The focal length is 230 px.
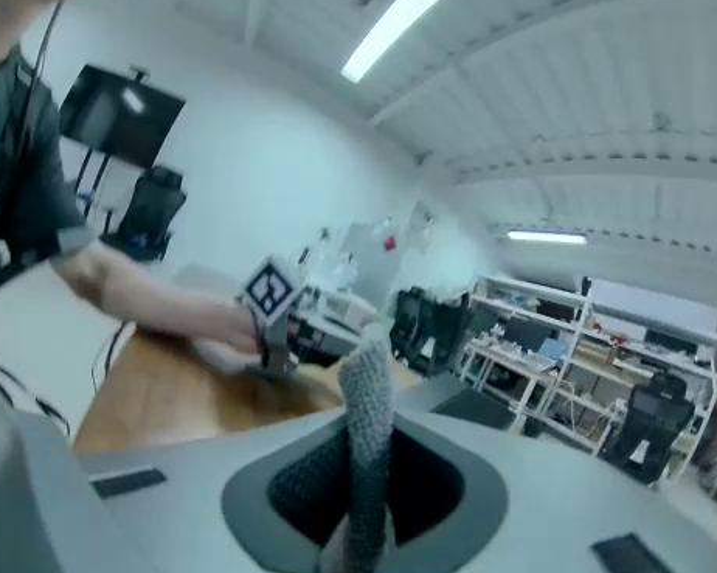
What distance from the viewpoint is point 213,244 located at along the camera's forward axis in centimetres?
225.4

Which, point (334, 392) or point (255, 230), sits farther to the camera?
point (255, 230)

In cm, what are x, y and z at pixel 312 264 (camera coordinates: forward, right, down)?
(192.6, -38.2, -18.1)

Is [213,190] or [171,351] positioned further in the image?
[213,190]

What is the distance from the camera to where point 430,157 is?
116.64 inches

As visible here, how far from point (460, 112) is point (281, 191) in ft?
6.907

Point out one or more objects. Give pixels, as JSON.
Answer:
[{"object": "cloth", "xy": [365, 466]}]

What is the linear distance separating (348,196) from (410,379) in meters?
2.559

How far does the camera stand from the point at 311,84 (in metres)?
2.237

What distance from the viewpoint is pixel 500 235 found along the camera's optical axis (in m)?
3.722

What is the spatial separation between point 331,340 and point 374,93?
117.42 inches

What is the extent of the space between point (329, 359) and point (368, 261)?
2.196 metres

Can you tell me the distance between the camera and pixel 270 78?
80.76 inches

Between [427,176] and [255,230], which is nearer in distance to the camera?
[255,230]

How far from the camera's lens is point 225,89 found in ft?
6.255

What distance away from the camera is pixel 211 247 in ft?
7.392

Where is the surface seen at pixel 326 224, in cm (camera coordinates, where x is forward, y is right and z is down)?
(269.2, -37.7, -73.0)

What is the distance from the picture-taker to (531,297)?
10.921ft
